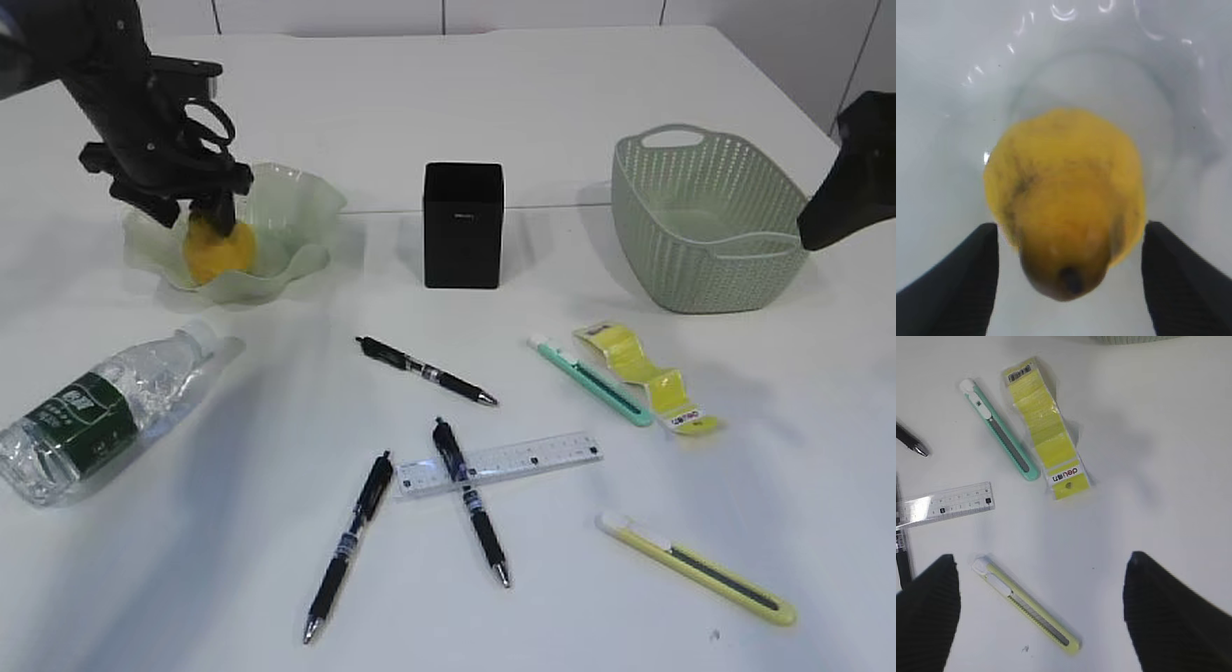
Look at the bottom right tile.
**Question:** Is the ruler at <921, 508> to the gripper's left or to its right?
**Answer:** Left.

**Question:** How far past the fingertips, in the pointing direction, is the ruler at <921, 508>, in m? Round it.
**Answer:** 0.23m.

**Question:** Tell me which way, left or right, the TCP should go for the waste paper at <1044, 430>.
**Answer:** Right.

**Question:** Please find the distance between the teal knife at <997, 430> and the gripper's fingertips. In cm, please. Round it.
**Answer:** 25cm.

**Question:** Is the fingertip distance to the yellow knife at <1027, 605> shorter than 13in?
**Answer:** Yes.

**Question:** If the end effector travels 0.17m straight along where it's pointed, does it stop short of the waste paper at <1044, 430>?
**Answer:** Yes.

